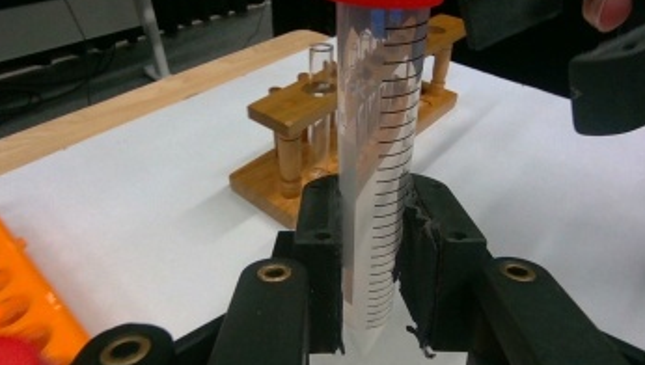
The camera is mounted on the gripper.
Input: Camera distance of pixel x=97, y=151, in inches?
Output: 13.9in
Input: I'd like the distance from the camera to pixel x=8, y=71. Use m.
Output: 1.792m
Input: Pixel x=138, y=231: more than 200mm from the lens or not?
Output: yes
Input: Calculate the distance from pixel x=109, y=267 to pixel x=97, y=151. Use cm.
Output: 13.7cm
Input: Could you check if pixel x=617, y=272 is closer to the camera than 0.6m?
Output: yes
